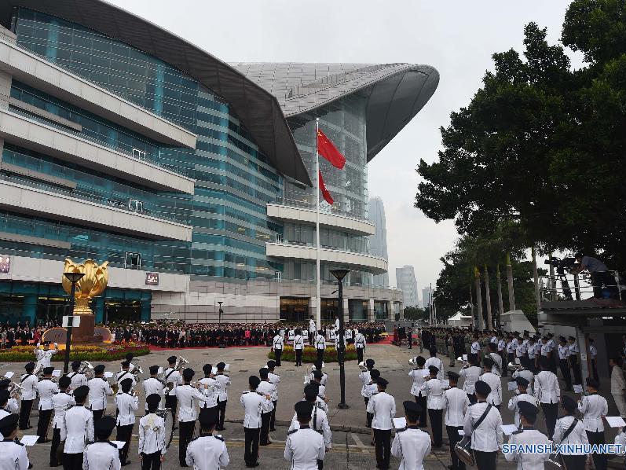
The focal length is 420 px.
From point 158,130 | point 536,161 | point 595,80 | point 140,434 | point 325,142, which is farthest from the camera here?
point 158,130

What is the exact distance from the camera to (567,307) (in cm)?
1465

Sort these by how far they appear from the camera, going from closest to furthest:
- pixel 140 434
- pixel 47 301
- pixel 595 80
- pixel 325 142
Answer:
pixel 140 434 → pixel 595 80 → pixel 325 142 → pixel 47 301

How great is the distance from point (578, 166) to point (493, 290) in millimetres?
58261

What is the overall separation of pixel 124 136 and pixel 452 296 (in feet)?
188

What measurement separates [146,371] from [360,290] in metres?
52.0

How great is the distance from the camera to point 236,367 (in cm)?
2297

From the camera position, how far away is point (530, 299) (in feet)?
225

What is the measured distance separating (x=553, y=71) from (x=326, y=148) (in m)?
14.0

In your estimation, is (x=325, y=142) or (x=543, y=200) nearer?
(x=543, y=200)

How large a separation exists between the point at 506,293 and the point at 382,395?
2537 inches

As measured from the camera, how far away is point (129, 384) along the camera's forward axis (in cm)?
897

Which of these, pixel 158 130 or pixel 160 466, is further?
pixel 158 130

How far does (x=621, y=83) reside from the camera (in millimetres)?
13593

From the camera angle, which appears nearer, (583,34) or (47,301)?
(583,34)

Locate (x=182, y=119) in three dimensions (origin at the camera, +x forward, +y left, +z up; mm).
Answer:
(55542, 17184, 15260)

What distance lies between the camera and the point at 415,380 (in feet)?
39.0

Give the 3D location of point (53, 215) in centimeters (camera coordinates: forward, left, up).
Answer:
(4094, 2531, 187)

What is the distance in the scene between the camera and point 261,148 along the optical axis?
221ft

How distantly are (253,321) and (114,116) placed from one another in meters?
30.5

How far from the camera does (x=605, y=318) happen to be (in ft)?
67.1

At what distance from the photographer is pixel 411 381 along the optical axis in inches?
752

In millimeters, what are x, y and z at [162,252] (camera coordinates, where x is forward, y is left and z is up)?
(51719, 18417, -2167)
